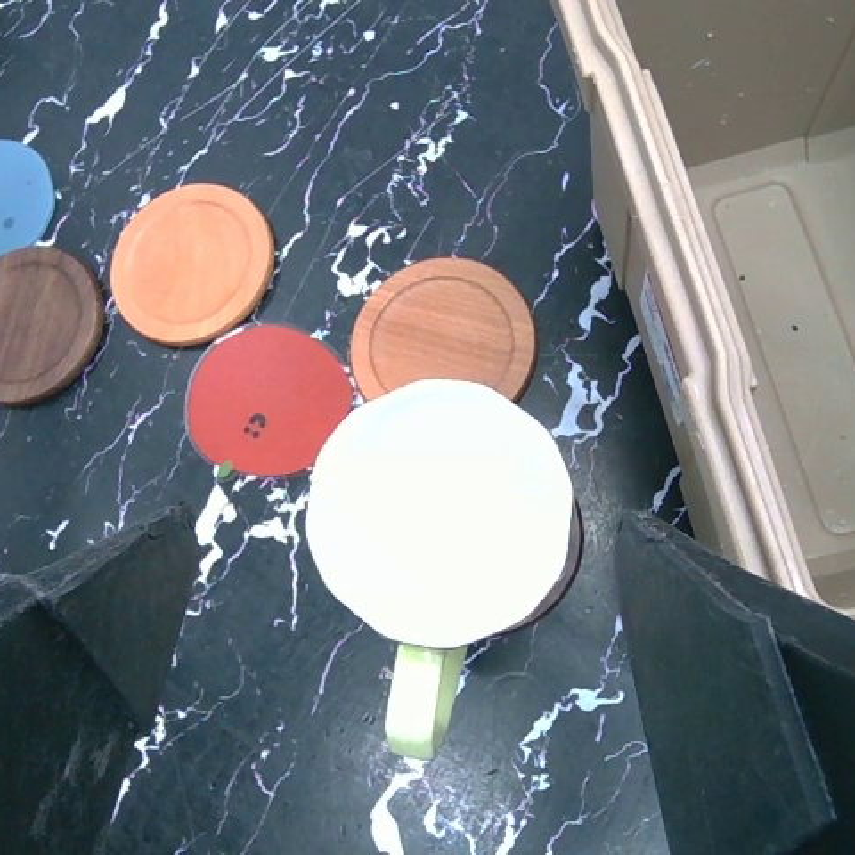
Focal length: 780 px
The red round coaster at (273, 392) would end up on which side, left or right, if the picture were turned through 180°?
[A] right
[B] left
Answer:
[A] right
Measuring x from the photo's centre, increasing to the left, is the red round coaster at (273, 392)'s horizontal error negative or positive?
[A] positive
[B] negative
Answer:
[A] positive
